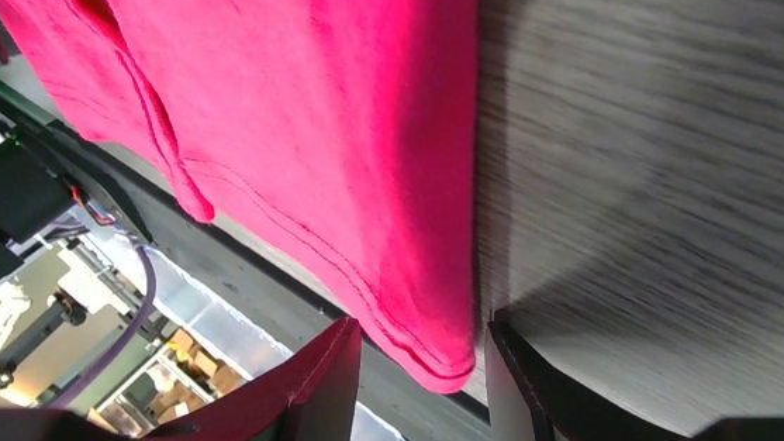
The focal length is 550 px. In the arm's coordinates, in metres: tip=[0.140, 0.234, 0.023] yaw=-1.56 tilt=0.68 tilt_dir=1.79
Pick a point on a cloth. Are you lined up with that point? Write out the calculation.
Cloth: at (289, 65)
Spot straight below the gripper: (419, 328)
Error right in the image ≈ -0.036 m
Error up in the image ≈ 0.064 m
Image right, in the arm's axes = (cos(yaw), sin(yaw)) = (cos(-1.56), sin(-1.56)) = (0.011, -1.000)
Image up, in the arm's axes = (-sin(yaw), cos(yaw)) = (1.000, 0.011)
Move = error right × image right + error up × image up = -0.036 × (0.011, -1.000) + 0.064 × (1.000, 0.011) = (0.064, 0.037) m
Target = tip + move = (0.140, 0.234) + (0.064, 0.037) = (0.204, 0.271) m
Length of the move = √(0.064² + 0.037²) = 0.074 m
Lined up (within 0.02 m)? 0.074 ≥ 0.02, so no
